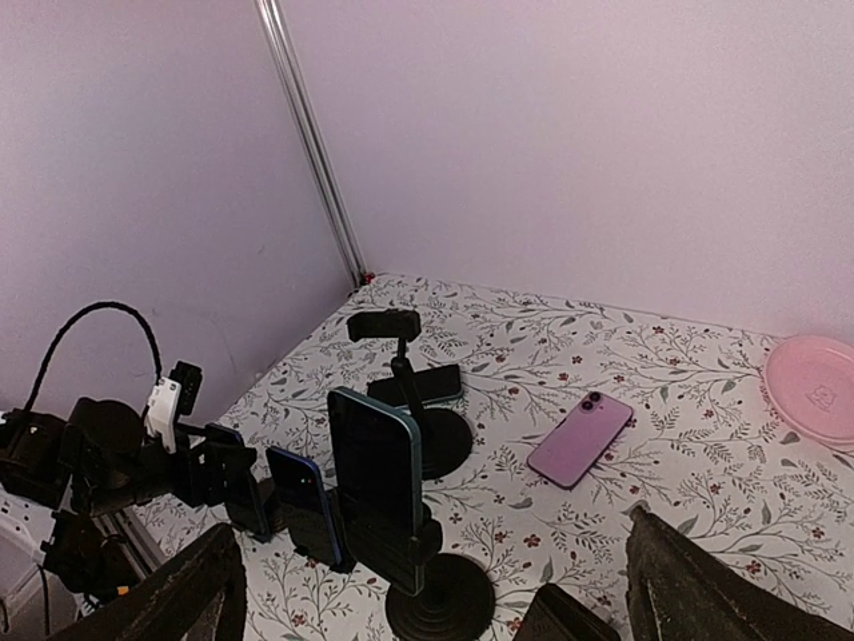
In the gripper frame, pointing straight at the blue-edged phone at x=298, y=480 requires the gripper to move down.
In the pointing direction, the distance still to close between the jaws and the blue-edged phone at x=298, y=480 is 24.8 cm.
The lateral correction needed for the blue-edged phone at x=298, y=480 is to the left.
